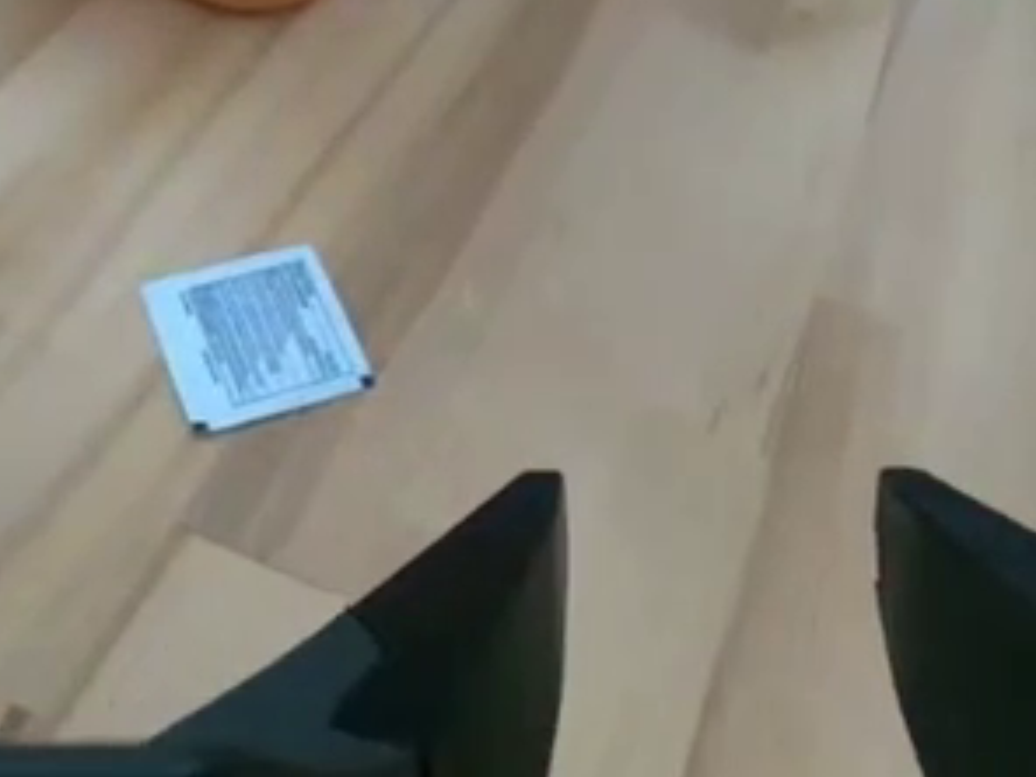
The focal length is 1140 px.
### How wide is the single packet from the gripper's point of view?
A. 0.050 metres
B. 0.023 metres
A

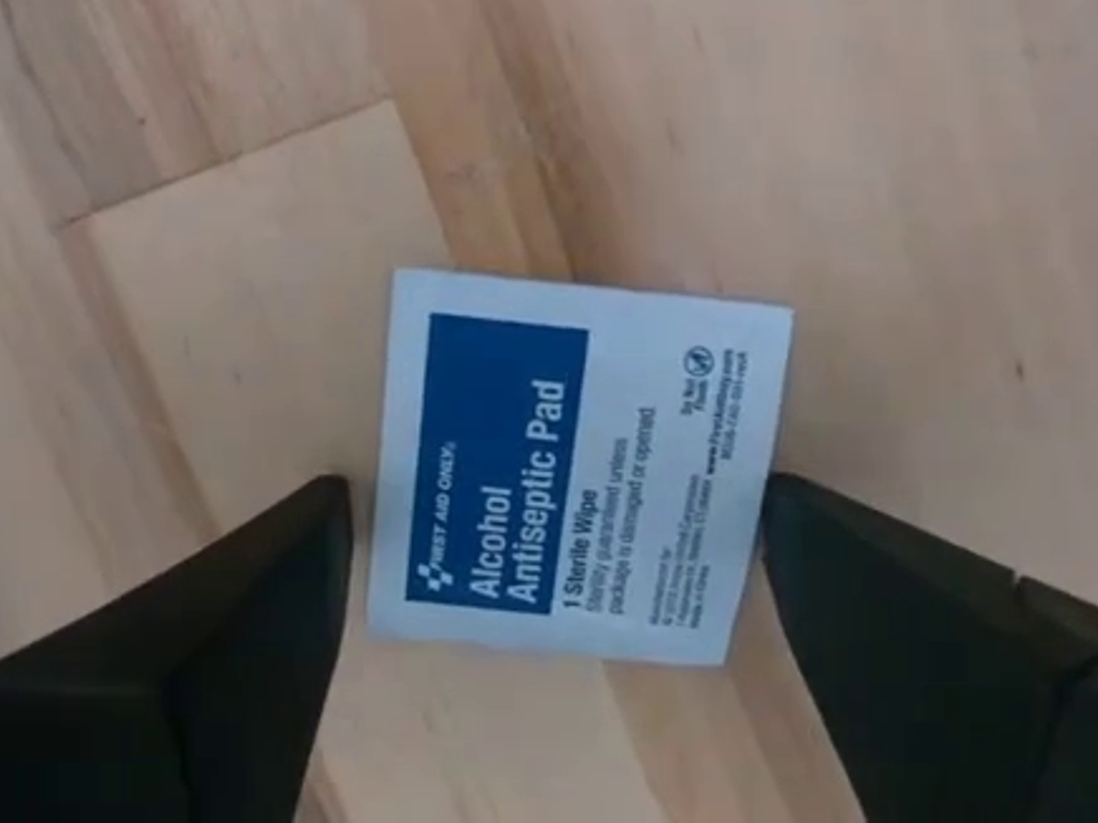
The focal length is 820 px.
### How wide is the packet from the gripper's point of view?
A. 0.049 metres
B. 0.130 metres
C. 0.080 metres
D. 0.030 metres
A

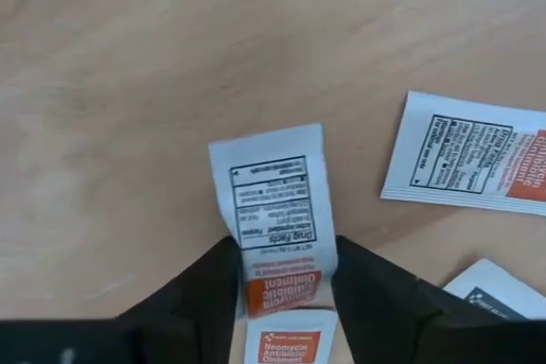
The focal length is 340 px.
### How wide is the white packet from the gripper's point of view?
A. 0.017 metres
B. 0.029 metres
B

